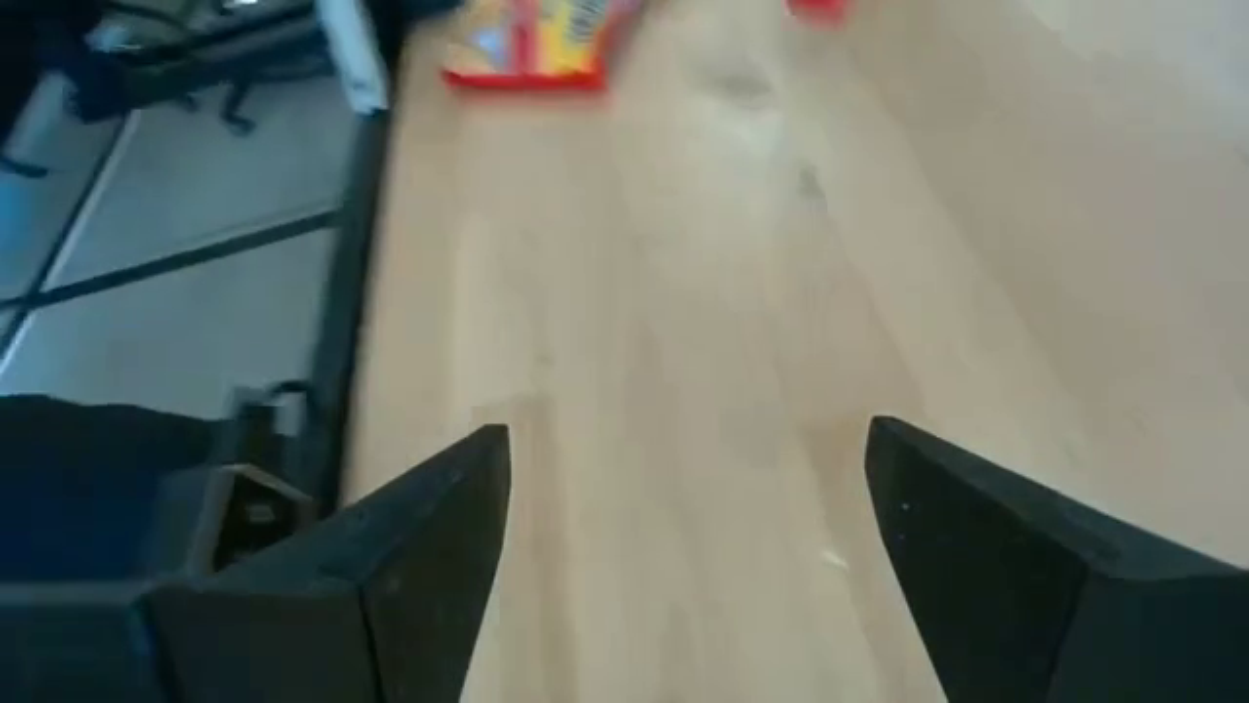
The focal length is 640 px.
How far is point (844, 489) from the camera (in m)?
0.22
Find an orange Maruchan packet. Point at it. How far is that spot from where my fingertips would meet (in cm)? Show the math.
Where the fingertips would meet: pixel (684, 459), depth ≈ 10.9 cm
Orange Maruchan packet: pixel (531, 45), depth ≈ 38.7 cm
Forward = object depth − fingertip depth = 38.7 − 10.9 = 27.8 cm
Right of the fingertips ≈ -6.6 cm
Down from the fingertips ≈ -20.6 cm
Total distance = √(forward² + right² + down²) = √(27.8² + (-6.6)² + (-20.6)²) = 35.2 cm
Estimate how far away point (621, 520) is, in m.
0.23
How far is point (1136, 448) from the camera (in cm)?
20.4
